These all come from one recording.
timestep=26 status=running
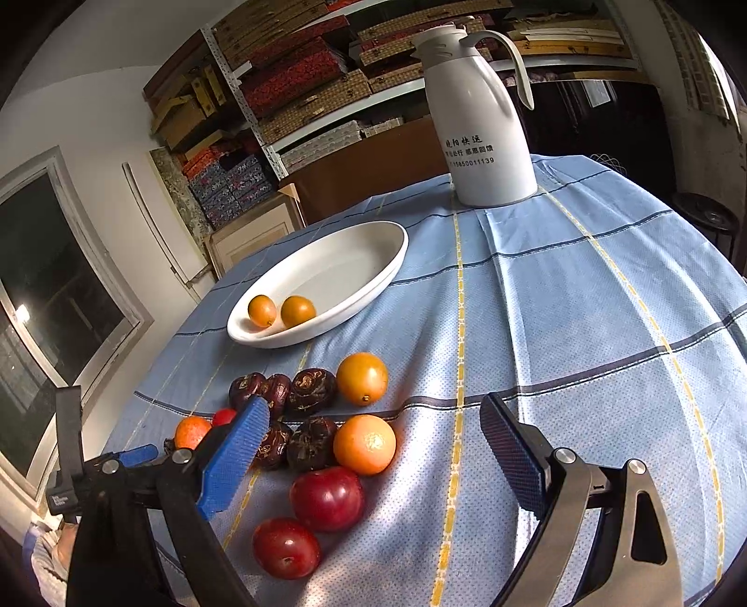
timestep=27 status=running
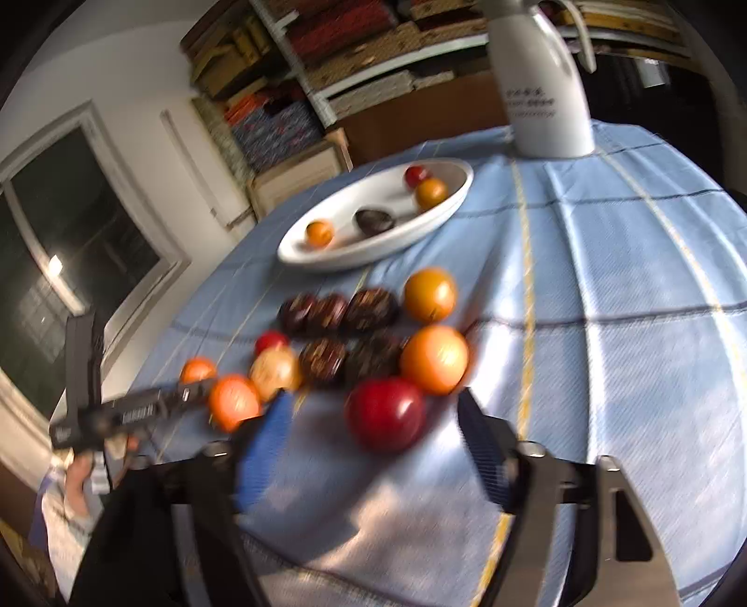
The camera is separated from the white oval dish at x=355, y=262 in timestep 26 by 400 mm.
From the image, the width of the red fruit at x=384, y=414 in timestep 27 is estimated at 39 mm.
